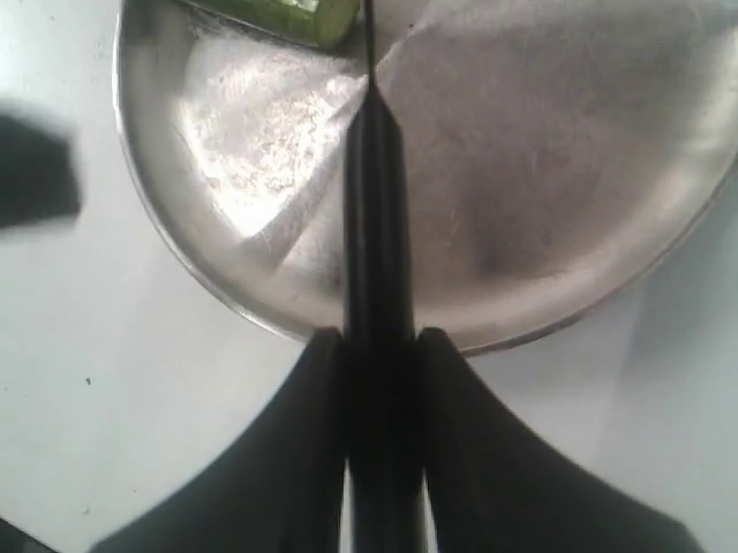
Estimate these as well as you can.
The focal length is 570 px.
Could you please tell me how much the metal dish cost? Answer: Can't tell from the photo.
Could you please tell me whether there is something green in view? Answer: Yes, there is a green object at the top of the photo.
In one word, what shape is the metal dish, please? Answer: Round
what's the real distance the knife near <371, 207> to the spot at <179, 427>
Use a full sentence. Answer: Between the knife near <371, 207> and the spot at <179, 427>, the distance is 17 cm.
